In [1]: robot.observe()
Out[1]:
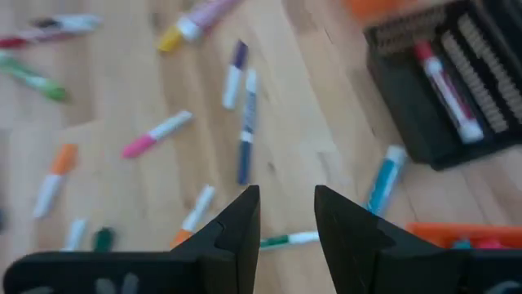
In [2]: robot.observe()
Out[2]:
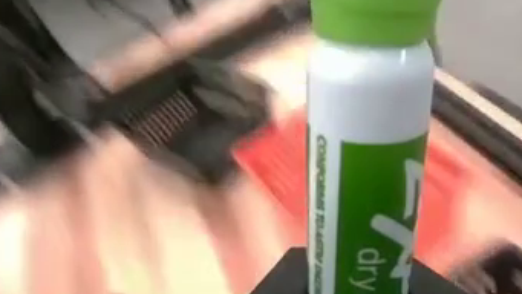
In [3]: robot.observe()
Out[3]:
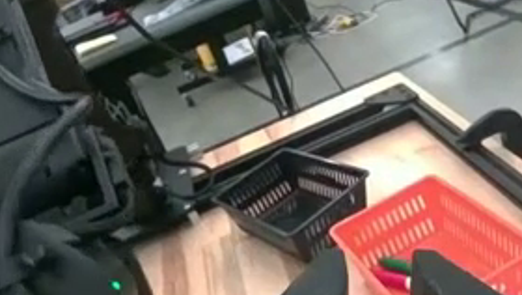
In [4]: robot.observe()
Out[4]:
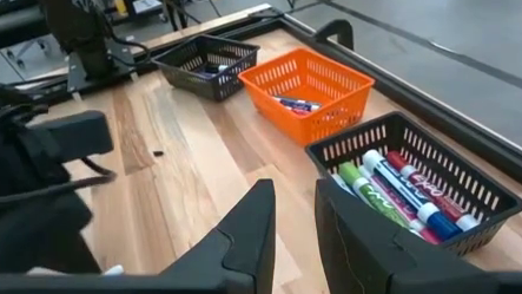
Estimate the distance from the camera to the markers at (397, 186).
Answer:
Approximately 13.9 inches.
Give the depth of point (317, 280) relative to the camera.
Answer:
Somewhere near 12.7 inches.
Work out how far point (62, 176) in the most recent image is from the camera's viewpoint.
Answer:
It's 11.6 inches away.
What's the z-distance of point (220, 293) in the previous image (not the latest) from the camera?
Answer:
The camera is 24.0 inches from point (220, 293) in the previous image (not the latest).
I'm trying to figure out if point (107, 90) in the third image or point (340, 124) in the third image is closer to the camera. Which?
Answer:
point (340, 124) in the third image
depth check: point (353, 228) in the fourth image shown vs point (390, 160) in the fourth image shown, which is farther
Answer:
Point (390, 160) in the fourth image shown, I'd say.
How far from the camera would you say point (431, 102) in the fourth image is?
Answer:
Close to 18.3 inches.
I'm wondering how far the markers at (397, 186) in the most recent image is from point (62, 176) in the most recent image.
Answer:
roughly 11.2 inches
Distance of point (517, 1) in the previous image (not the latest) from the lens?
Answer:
Its depth is about 134.6 inches.
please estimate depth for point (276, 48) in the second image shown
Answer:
It's 24.3 inches away.
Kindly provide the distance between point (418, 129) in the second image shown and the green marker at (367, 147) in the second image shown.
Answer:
roughly 0.3 inches
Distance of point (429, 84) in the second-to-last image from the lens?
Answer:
Point (429, 84) in the second-to-last image sits about 115.0 inches away.
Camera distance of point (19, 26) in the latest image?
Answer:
The depth is 37.6 inches.
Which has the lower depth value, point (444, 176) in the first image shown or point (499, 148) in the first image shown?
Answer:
Point (499, 148) in the first image shown, it seems.
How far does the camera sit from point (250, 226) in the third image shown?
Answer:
The camera is 25.7 inches from point (250, 226) in the third image shown.
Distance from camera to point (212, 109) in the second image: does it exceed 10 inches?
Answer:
Yes
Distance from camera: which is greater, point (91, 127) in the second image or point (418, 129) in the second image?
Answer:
That would be point (91, 127) in the second image.
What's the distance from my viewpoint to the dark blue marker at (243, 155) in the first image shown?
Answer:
Estimated at 11.3 inches.
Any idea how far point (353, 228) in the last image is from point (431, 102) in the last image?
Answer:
Approximately 17.3 inches.
